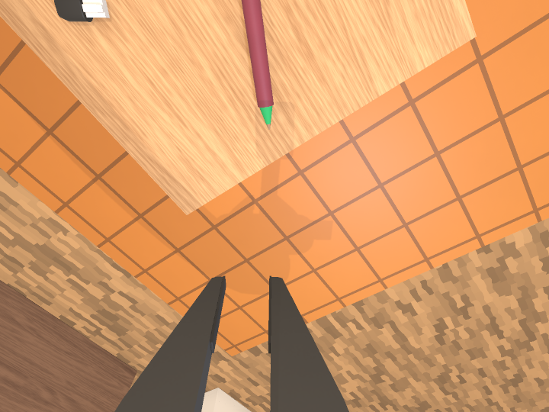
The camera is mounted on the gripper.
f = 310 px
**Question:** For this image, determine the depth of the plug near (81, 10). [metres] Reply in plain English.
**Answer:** Along the camera's viewing axis, the plug near (81, 10) is 0.231 m out.

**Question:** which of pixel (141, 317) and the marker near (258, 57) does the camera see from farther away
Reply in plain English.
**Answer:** As for pixel (141, 317) and the marker near (258, 57), the farther away is pixel (141, 317).

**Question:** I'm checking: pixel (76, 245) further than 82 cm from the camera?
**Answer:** yes

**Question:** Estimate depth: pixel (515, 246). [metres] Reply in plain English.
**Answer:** The z-distance from the camera to pixel (515, 246) is 1.064 m.

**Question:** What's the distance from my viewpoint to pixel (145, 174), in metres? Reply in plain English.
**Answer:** Pixel (145, 174) lies at roughly 0.313 m from the camera.

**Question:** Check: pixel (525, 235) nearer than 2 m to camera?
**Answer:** yes

